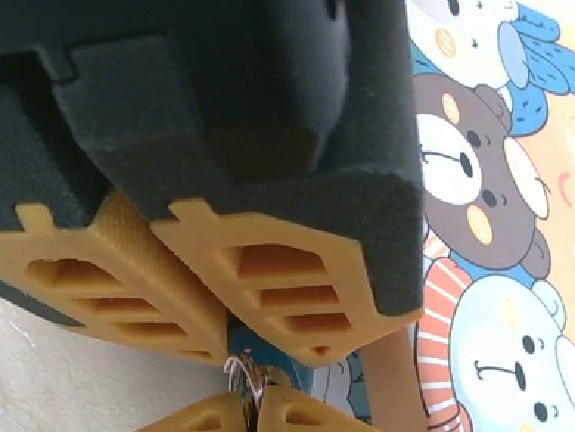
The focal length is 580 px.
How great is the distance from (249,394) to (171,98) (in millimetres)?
64

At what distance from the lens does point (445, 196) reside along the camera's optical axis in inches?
5.44

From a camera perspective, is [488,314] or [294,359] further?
[488,314]

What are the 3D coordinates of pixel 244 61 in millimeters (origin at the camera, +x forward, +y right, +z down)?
(35, -3, -10)

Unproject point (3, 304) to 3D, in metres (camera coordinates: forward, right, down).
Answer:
(0.150, -0.076, 0.024)

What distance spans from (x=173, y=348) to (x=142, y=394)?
0.254 ft

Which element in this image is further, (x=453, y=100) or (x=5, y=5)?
(x=453, y=100)

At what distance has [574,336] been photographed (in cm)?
14.4

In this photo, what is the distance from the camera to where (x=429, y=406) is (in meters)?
0.111

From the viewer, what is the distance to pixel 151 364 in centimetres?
16.4

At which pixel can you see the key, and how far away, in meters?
(246, 375), 0.094 meters

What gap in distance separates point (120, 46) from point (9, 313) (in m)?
0.137

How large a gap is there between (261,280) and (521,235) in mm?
104

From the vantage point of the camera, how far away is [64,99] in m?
0.039

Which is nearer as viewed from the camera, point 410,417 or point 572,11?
point 410,417

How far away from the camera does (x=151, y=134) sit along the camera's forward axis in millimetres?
40

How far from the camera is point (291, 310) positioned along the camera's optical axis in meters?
0.072

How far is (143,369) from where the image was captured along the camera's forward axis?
0.533 feet
